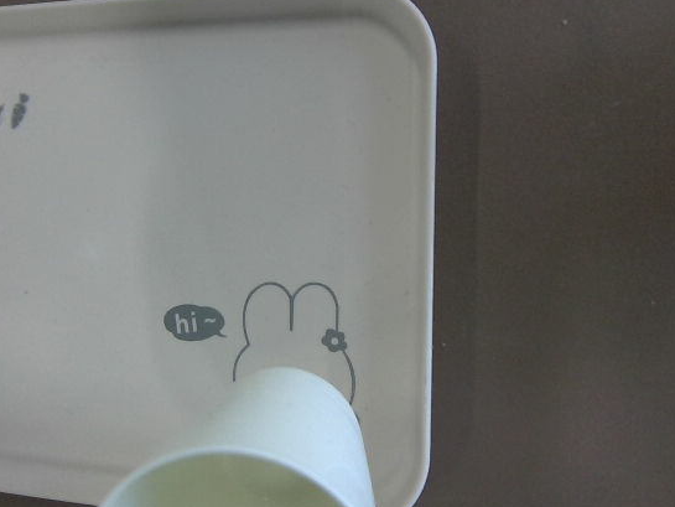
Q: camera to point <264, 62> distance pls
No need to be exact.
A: ~25 cm
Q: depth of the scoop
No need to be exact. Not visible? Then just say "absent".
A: absent
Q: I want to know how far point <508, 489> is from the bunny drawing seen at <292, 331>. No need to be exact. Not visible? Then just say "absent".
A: ~11 cm
